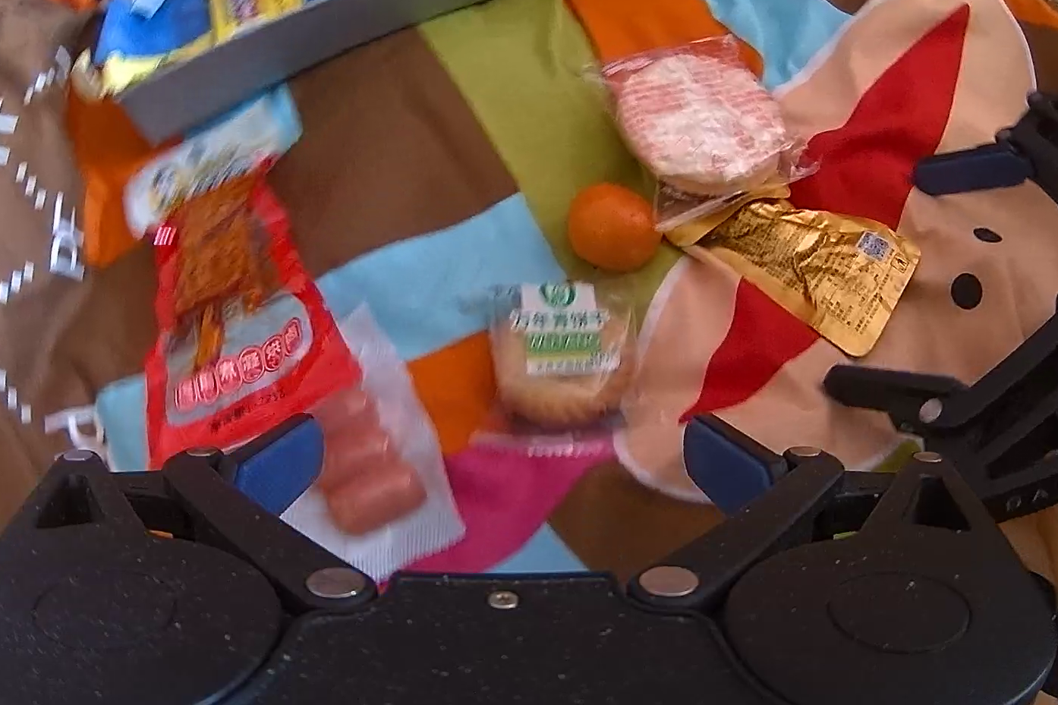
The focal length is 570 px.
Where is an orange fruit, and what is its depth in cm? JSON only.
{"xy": [612, 234], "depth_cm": 20.7}
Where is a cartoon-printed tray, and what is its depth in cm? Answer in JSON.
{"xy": [203, 24], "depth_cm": 27.2}
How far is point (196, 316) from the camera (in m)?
0.183
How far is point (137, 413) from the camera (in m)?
0.177
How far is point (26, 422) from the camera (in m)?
0.158
